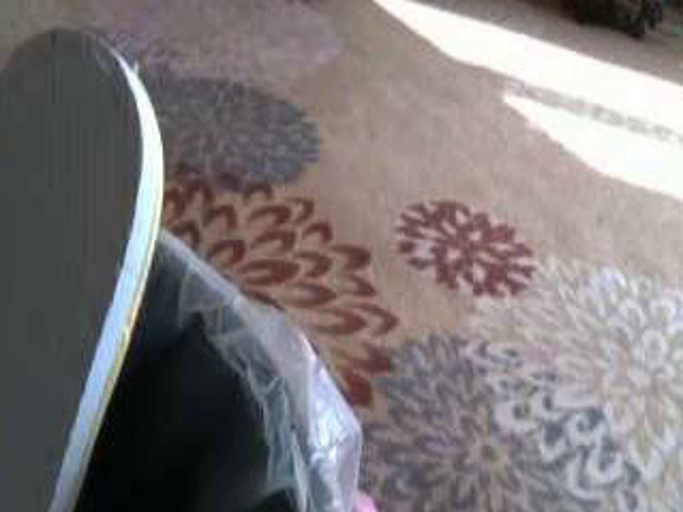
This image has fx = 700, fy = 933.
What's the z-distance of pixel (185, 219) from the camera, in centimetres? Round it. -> Around 99 cm
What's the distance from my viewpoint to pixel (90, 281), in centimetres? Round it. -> Around 18 cm
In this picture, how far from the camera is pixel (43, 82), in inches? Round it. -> Around 8 in
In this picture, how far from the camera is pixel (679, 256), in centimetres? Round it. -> Around 117 cm
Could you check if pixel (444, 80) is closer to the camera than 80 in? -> Yes
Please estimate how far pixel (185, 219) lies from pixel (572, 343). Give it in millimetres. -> Around 542 mm
